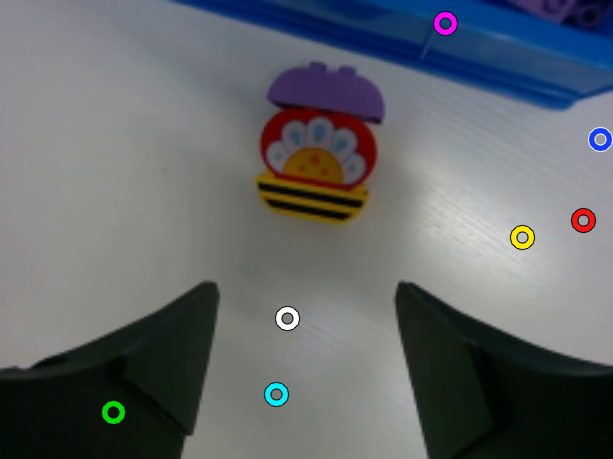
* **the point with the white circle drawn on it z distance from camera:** 25.3 centimeters
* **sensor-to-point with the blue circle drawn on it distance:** 20.7 centimeters
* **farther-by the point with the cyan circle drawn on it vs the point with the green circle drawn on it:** 19.5 centimeters
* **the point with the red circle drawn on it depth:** 21.5 centimeters
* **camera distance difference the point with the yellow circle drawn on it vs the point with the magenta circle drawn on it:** 8.7 centimeters
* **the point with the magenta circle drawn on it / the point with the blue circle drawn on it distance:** 13.4 centimeters
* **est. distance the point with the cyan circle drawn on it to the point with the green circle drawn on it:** 21.1 centimeters
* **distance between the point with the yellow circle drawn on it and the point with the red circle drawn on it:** 3.4 centimeters
